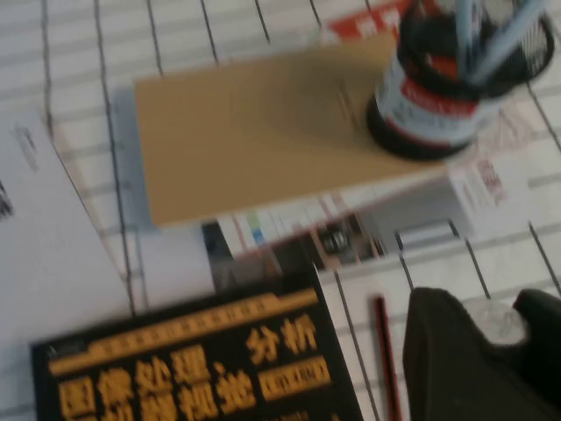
* **viewer distance to point (92, 51):** 44.6 cm
* **camera-nearest of point (481, 100) and point (214, 214):** Point (481, 100)
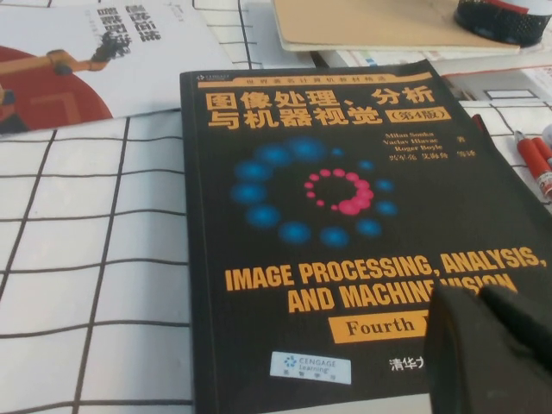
* **viewer distance to point (215, 27):** 50.2 cm
* **camera-nearest of point (299, 47) and point (458, 375):** Point (458, 375)
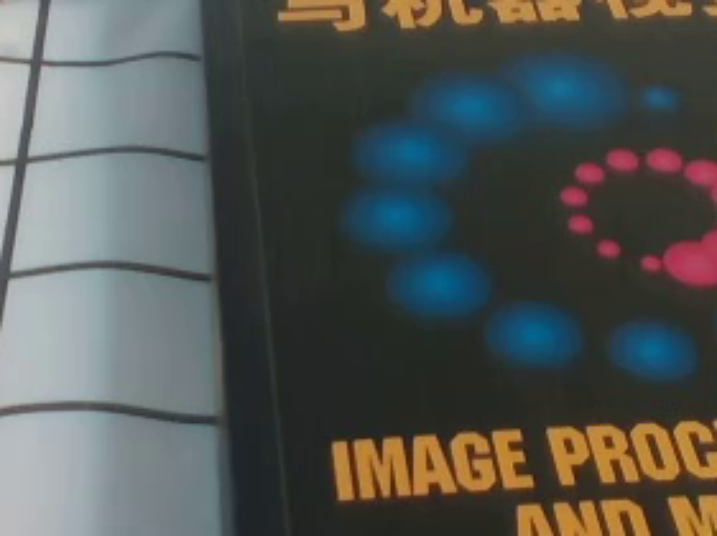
* **viewer distance to point (8, 210):** 32.4 cm
* **camera-nearest of point (373, 305) and point (128, 266):** Point (373, 305)
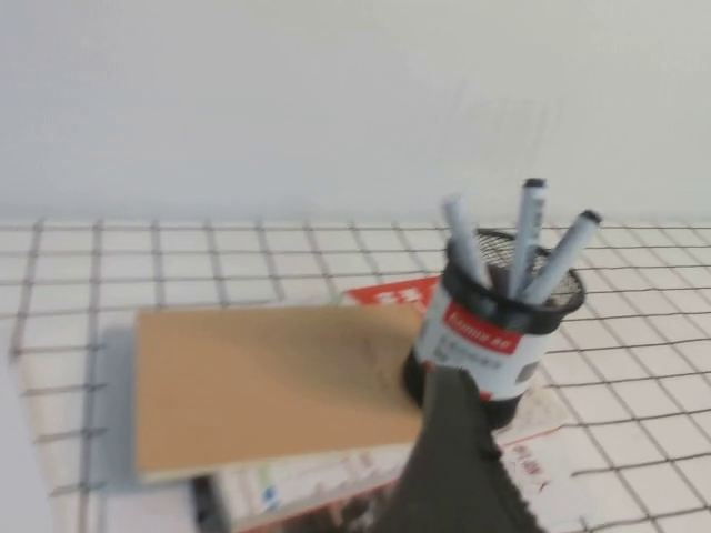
* **viewer distance to point (333, 29):** 54.7 cm
* **camera-nearest of point (431, 429) and point (254, 498):** Point (431, 429)
